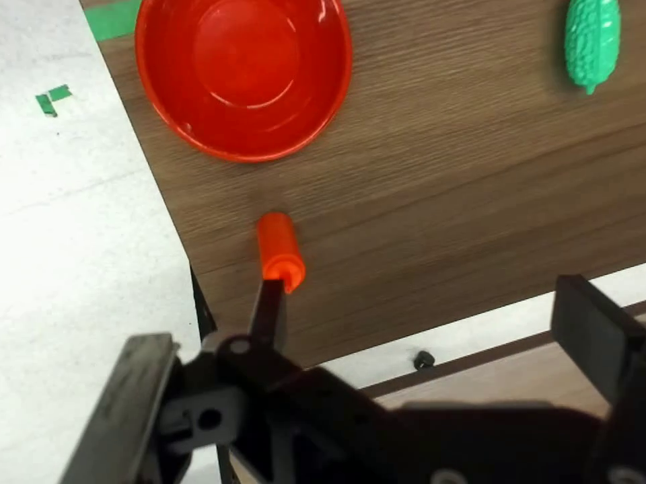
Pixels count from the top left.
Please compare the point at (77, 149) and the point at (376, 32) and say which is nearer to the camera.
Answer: point at (376, 32)
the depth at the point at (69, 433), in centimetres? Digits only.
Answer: 135.9
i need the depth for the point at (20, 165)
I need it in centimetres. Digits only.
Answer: 107.3
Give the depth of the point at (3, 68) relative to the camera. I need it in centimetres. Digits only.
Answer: 99.8
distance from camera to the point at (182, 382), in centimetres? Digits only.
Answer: 10.9
